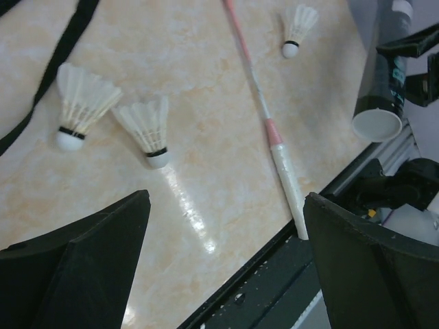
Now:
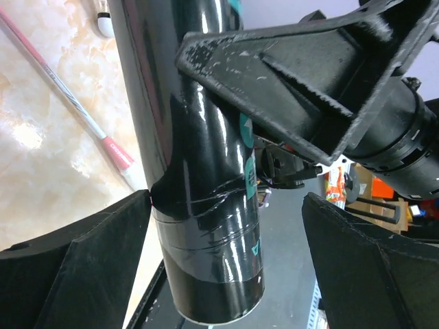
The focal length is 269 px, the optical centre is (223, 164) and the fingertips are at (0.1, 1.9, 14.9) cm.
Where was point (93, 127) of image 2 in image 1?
[264, 109]
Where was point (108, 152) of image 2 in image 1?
[267, 129]
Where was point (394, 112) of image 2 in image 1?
out of view
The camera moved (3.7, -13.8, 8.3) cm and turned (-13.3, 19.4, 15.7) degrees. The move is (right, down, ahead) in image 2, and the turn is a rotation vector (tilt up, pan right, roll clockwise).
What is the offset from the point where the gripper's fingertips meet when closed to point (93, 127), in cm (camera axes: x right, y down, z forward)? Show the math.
Same point in image 1: (264, 109)
Lens distortion: small
Corrected for the turn = (264, 109) rotated by (13.3, -19.4, -15.7) degrees = (145, 41)
Parallax in y = 41 - 127 = -86 px
Pixels from centre = 41 - 164 = -123 px
Depth = (focal length × move down - pixels from centre × move ahead) / parallax = (269 × (-13.8) - (-123) × 8.3) / (-86) = (-3712.2 - (-1020.9)) / (-86) = -2691.3 / (-86) = 31.3 cm
Right of the camera = (x - centre x) × depth / focal length = (93 - 223) × 31.3 / 269 = -15.1 cm
Down from the camera = (y - centre y) × depth / focal length = (127 - 164) × 31.3 / 269 = -4.3 cm
From the fingertips = (right, down, depth) - fingertips = (-15.1, -4.3, 31.3) - (0.1, 1.9, 14.9) = (-15.2, -6.2, 16.4) cm
Between the fingers? no
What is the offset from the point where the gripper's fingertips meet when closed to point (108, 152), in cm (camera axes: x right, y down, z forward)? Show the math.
Same point in image 1: (267, 129)
Lens distortion: small
Corrected for the turn = (267, 129) rotated by (13.3, -19.4, -15.7) degrees = (154, 63)
Parallax in y = 63 - 152 = -89 px
Pixels from centre = 63 - 164 = -101 px
Depth = (focal length × move down - pixels from centre × move ahead) / parallax = (269 × (-13.8) - (-101) × 8.3) / (-89) = (-3712.2 - (-838.3)) / (-89) = -2873.9 / (-89) = 32.3 cm
Right of the camera = (x - centre x) × depth / focal length = (108 - 223) × 32.3 / 269 = -13.8 cm
Down from the camera = (y - centre y) × depth / focal length = (152 - 164) × 32.3 / 269 = -1.4 cm
From the fingertips = (right, down, depth) - fingertips = (-13.8, -1.4, 32.3) - (0.1, 1.9, 14.9) = (-13.9, -3.3, 17.4) cm
Between the fingers? no
